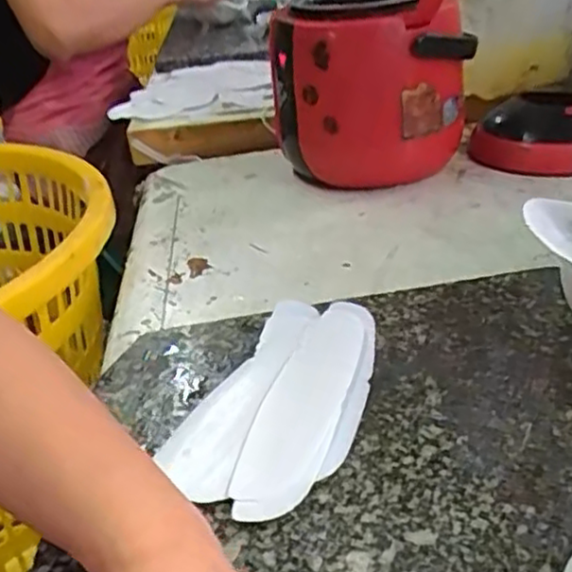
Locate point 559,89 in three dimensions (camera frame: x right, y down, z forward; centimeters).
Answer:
(28.0, -20.1, 70.9)

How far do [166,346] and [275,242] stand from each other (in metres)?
0.178

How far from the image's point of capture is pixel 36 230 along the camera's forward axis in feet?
2.565

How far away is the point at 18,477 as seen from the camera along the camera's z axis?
0.894ft

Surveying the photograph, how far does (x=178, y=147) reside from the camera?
79.0 centimetres

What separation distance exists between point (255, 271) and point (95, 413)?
0.285 metres

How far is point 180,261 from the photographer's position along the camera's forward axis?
58.7cm

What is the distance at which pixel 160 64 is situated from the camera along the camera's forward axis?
3.376ft

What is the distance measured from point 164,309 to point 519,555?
322 mm

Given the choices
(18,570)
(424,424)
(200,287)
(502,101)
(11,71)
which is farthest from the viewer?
(11,71)

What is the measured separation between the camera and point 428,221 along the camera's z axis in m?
0.605

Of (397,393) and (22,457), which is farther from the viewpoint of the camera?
(397,393)

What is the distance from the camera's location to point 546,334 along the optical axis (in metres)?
0.407

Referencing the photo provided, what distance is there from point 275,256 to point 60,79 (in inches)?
27.59

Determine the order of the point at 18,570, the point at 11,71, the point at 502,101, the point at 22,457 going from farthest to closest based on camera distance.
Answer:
the point at 11,71 → the point at 502,101 → the point at 18,570 → the point at 22,457

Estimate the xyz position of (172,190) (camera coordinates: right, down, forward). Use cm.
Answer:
(-11.5, -9.7, 72.0)

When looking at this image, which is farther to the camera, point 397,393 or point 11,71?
point 11,71

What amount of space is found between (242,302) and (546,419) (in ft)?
0.802

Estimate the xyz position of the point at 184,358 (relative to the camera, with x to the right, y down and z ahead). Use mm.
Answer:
(-62, 45, 432)

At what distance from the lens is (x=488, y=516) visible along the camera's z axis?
30.0 cm

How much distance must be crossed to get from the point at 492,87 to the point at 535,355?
46.7cm

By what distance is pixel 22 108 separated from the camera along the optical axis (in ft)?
3.745

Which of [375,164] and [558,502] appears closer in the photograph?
[558,502]
